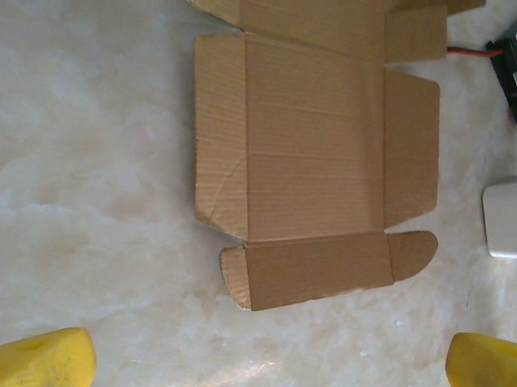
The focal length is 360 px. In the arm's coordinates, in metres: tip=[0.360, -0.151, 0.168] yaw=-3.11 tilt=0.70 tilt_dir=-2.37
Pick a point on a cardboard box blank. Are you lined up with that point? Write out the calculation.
Cardboard box blank: at (314, 153)
Spot straight below the gripper: (141, 271)
Offset right in the picture ≈ 0.133 m
Offset up in the picture ≈ 0.088 m
Picture right, in the arm's axes = (cos(yaw), sin(yaw)) = (cos(-3.11), sin(-3.11)) = (-1.000, -0.032)
Picture up, in the arm's axes = (-sin(yaw), cos(yaw)) = (0.032, -1.000)
Move = offset right × picture right + offset up × picture up = 0.133 × (-1.000, -0.032) + 0.088 × (0.032, -1.000) = (-0.130, -0.092) m
Target = tip + move = (0.360, -0.151) + (-0.130, -0.092) = (0.230, -0.243) m
Distance to move = √((-0.130)² + (-0.092)²) = 0.159 m
Lined up (within 0.02 m)? 0.159 ≥ 0.02, so no
